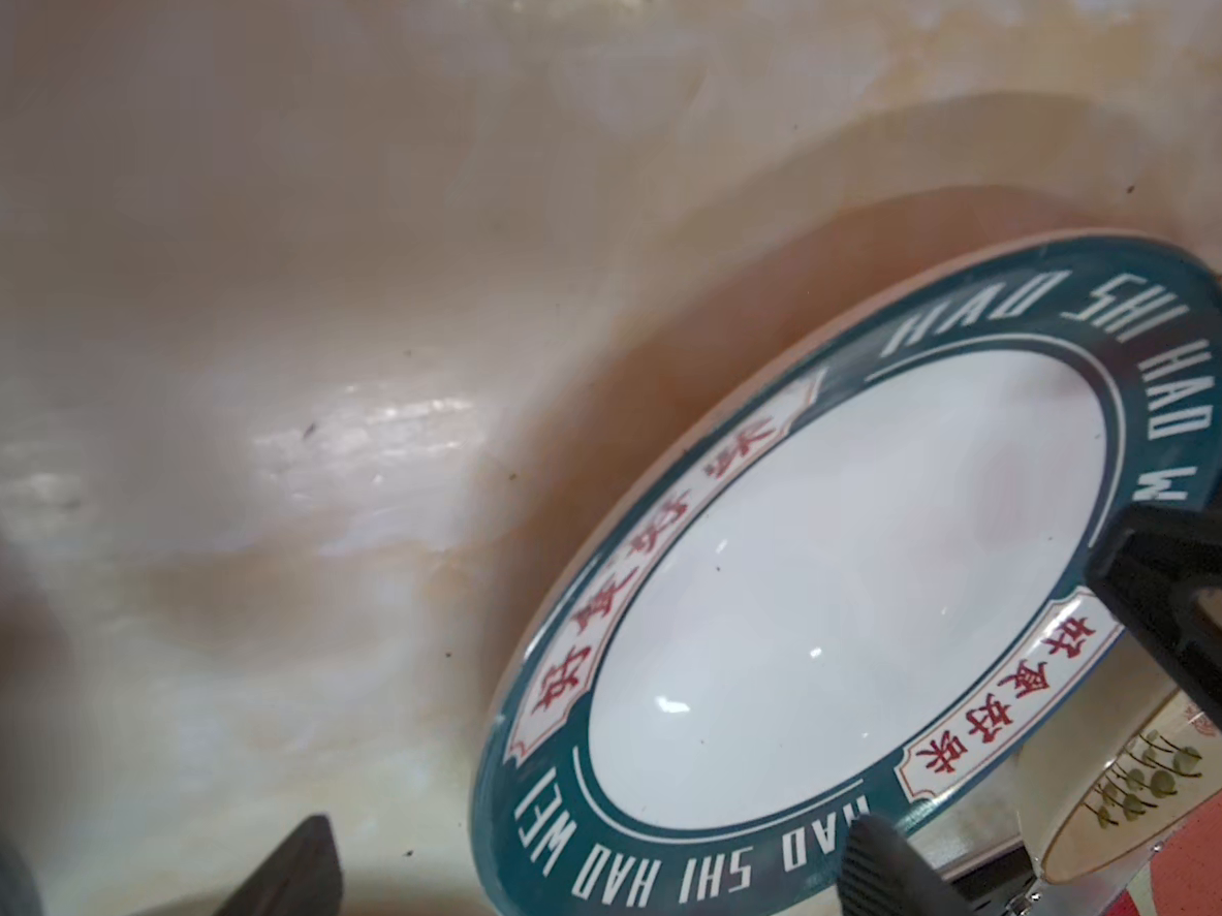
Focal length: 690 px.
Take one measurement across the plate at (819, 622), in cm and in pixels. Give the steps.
Physical size ≈ 16.3 cm
Opposite edges: (494, 901), (1213, 275)
Size in the image = √((1213 - 494)² + (901 - 275)²) = 953 px
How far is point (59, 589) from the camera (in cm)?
8.7
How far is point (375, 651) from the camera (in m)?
0.113
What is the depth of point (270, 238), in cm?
7.6
